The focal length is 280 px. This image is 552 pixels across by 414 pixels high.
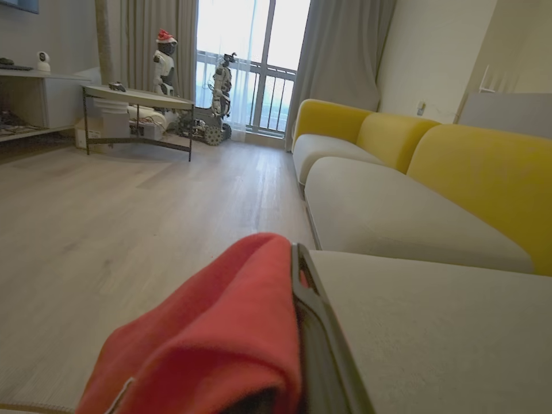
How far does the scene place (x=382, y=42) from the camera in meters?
3.291

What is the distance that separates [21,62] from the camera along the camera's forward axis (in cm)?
197.1

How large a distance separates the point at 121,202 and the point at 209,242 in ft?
1.899

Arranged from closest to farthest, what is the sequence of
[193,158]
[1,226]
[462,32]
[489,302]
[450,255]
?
[489,302] → [450,255] → [1,226] → [462,32] → [193,158]

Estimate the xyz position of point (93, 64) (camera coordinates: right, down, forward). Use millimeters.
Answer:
(-1722, -1350, 2699)

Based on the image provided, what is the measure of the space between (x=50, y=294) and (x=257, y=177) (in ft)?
5.295

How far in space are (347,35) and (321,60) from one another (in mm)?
376

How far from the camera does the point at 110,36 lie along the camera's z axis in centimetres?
259.9

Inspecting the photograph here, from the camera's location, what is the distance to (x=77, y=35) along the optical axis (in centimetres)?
246.5

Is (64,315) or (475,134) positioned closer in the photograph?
(64,315)

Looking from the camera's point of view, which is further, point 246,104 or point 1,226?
point 246,104

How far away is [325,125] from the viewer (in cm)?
282.5

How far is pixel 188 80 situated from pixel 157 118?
726 mm

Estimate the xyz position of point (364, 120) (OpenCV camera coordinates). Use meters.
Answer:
(0.853, -0.835, 2.726)

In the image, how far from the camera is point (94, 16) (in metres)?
2.617

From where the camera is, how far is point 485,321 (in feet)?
1.348

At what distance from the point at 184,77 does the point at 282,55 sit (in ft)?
4.027

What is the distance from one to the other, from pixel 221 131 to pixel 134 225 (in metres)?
2.261

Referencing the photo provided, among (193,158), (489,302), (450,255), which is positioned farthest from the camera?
(193,158)

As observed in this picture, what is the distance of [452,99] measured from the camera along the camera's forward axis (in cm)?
188.3

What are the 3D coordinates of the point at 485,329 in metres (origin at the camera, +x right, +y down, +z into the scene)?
(0.299, 0.175, 0.392)

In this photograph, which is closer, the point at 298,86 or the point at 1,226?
the point at 1,226

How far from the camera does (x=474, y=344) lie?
360 mm
